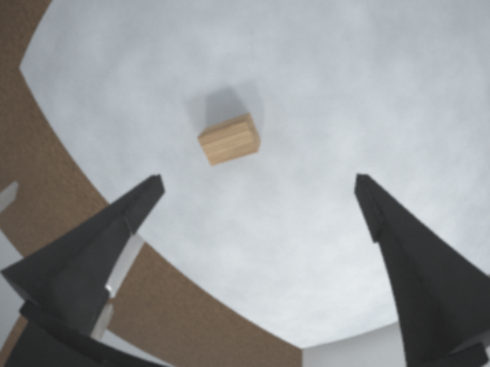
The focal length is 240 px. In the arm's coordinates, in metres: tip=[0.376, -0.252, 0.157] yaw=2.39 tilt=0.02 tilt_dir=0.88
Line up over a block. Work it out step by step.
Block: pixel (229, 140)
Spot straight below the gripper: (269, 119)
Gap right in the image ~ -0.029 m
Gap up in the image ~ -0.009 m
Image right, in the arm's axes = (cos(yaw), sin(yaw)) = (cos(2.39), sin(2.39)) = (-0.731, 0.683)
Image up, in the arm's axes = (-sin(yaw), cos(yaw)) = (-0.683, -0.731)
Move = gap right * image right + gap up * image up = -0.029 * (-0.731, 0.683) + (-0.009) * (-0.683, -0.731) = (0.027, -0.013) m
Goal = tip + move = (0.376, -0.252) + (0.027, -0.013) = (0.403, -0.265) m
Distance to move = sqrt(0.027**2 + (-0.013)**2) = 0.030 m
Already lined up (within 0.02 m)? 0.030 >= 0.02, so no
